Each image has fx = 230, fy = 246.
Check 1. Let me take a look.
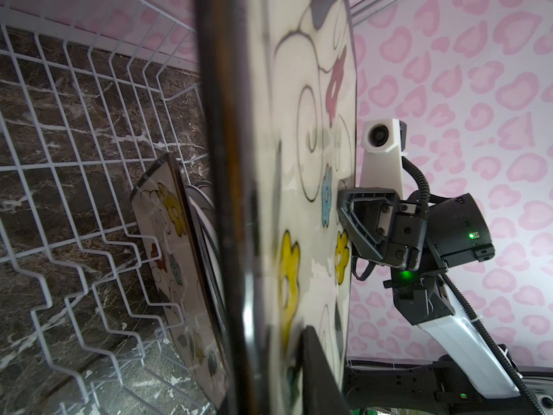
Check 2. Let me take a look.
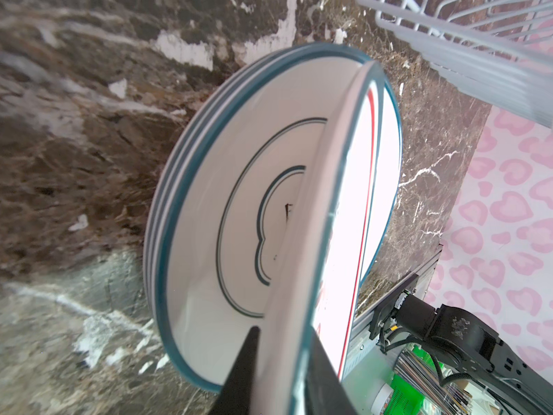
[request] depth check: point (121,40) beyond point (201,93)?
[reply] No.
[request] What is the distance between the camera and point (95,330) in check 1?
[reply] 28 cm.
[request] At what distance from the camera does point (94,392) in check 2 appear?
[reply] 12 cm.
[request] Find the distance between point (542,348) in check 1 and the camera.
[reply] 64 cm.
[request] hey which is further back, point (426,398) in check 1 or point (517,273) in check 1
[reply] Point (517,273) in check 1.
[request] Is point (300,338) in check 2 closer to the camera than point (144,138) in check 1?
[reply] Yes.
